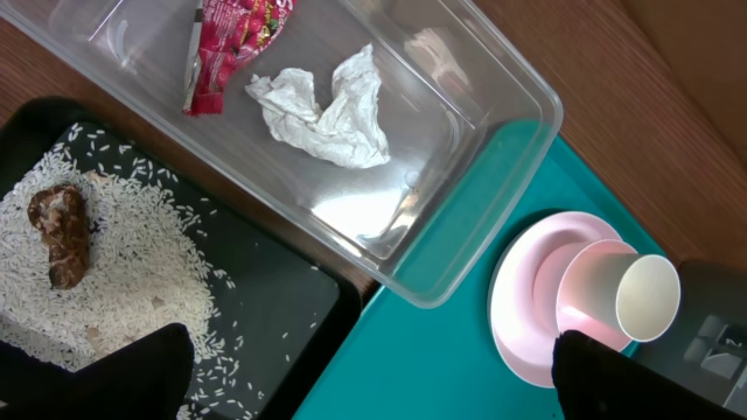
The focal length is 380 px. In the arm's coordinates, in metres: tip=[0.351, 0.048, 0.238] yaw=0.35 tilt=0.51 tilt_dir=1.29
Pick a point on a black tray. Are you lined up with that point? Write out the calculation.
Black tray: at (288, 298)
Spot straight below the gripper: (285, 235)
Offset right in the image ≈ 0.002 m
Offset up in the image ≈ -0.055 m
Image right, in the arm's axes = (cos(yaw), sin(yaw)) = (cos(0.35), sin(0.35)) = (0.939, 0.343)
Image up, in the arm's axes = (-sin(yaw), cos(yaw)) = (-0.343, 0.939)
Move = offset right * image right + offset up * image up = 0.002 * (0.939, 0.343) + (-0.055) * (-0.343, 0.939) = (0.021, -0.051) m
New position = tip + move = (0.351, 0.048) + (0.021, -0.051) = (0.372, -0.003) m
Length of the move = sqrt(0.021^2 + (-0.051)^2) = 0.055 m
Lined up (within 0.02 m)? 0.055 >= 0.02, so no
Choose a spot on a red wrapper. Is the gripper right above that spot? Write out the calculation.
Red wrapper: at (239, 25)
Spot straight below the gripper: (285, 235)
Offset right in the image ≈ -0.035 m
Offset up in the image ≈ 0.161 m
Image right, in the arm's axes = (cos(yaw), sin(yaw)) = (cos(0.35), sin(0.35)) = (0.939, 0.343)
Image up, in the arm's axes = (-sin(yaw), cos(yaw)) = (-0.343, 0.939)
Move = offset right * image right + offset up * image up = -0.035 * (0.939, 0.343) + 0.161 * (-0.343, 0.939) = (-0.088, 0.139) m
New position = tip + move = (0.351, 0.048) + (-0.088, 0.139) = (0.263, 0.187) m
Length of the move = sqrt((-0.088)^2 + 0.139^2) = 0.165 m
Lined up (within 0.02 m)? 0.165 >= 0.02, so no
